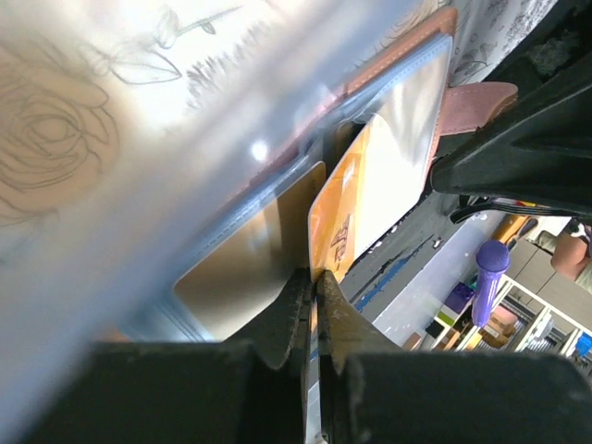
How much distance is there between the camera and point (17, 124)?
6.5 cm

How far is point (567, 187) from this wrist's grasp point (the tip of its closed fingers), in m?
0.107

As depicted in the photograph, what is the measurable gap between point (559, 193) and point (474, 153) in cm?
3.9

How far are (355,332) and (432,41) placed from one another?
110mm

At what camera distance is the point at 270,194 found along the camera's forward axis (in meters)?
0.122

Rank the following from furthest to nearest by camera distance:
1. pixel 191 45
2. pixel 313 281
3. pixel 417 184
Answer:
pixel 417 184
pixel 313 281
pixel 191 45

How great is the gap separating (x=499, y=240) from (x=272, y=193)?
0.616 metres

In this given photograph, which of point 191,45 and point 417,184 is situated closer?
point 191,45

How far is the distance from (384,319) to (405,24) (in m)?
0.282

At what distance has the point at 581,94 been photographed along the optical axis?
128 mm

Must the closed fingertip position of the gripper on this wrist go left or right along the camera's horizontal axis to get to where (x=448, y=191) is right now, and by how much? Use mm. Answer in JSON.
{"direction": "right", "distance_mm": 59}

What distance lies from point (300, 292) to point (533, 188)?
0.358 feet

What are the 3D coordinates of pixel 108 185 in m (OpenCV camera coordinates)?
(-0.038, -0.007, 0.082)

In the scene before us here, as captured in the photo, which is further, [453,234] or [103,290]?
[453,234]

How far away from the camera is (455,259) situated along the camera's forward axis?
48.3cm

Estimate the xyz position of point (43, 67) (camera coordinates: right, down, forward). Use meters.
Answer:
(-0.038, -0.024, 0.063)

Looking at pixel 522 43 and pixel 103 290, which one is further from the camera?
pixel 522 43

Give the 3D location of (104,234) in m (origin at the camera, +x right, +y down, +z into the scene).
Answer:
(-0.041, 0.003, 0.088)

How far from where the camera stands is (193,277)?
120 mm

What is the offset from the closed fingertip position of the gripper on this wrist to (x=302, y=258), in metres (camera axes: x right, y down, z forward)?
(-0.003, -0.005, 0.017)

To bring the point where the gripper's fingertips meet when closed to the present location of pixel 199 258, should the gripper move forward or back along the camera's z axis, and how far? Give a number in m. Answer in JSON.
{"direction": "back", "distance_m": 0.032}

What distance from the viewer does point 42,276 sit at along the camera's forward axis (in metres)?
0.083

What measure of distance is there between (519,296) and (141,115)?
4.763 meters

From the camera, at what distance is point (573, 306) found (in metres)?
3.853

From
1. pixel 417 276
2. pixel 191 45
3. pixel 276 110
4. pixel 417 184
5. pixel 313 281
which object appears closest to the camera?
pixel 191 45

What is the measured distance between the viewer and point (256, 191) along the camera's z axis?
4.66 inches

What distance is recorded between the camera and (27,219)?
0.074 meters
